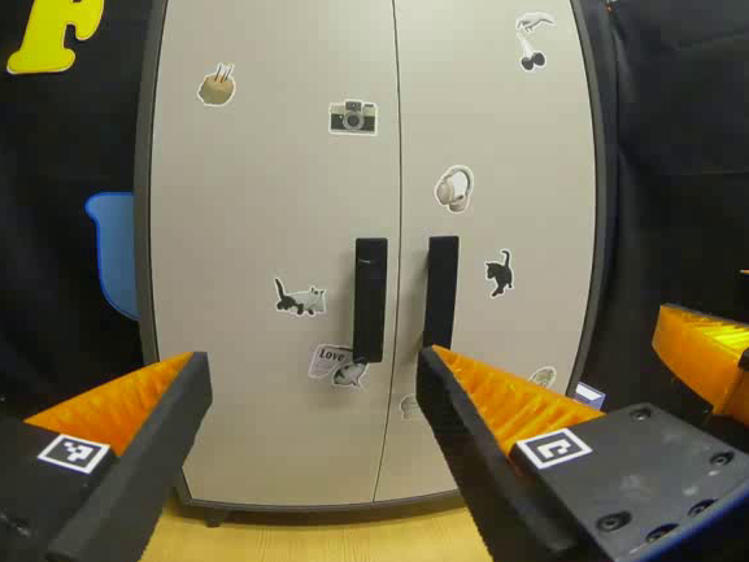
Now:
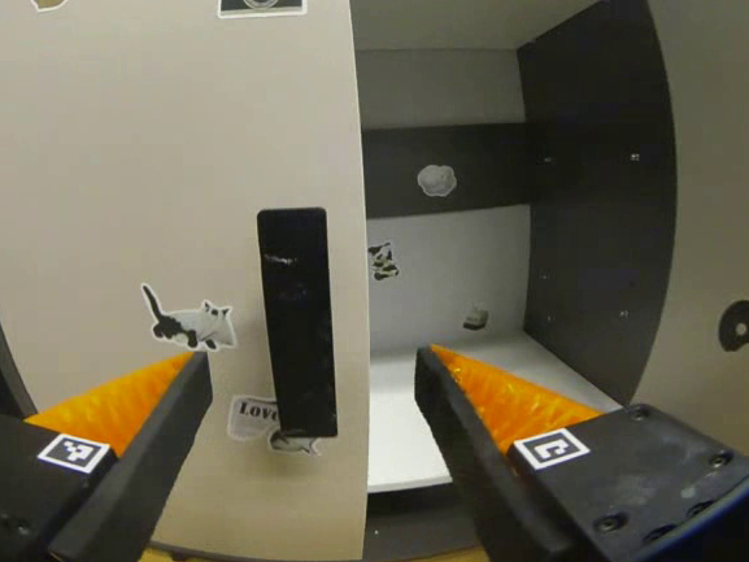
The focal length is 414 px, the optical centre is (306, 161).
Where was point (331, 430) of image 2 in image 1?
[380, 357]
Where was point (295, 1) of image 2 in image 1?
[371, 128]
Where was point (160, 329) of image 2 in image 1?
[281, 304]
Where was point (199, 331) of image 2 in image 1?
[305, 304]
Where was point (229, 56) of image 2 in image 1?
[334, 160]
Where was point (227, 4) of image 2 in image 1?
[334, 125]
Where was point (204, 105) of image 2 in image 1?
[320, 181]
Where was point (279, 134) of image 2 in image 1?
[360, 199]
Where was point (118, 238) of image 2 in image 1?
[262, 252]
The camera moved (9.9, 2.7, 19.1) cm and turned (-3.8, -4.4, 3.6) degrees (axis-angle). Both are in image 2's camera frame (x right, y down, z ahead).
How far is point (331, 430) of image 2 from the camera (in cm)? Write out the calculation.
Match in image 1: (380, 357)
Lens distortion: too large to triangulate
Depth by eye ≈ 17.4 cm
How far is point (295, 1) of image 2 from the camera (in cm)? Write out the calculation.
Match in image 1: (371, 128)
Lens distortion: too large to triangulate
Depth by eye ≈ 21.0 cm
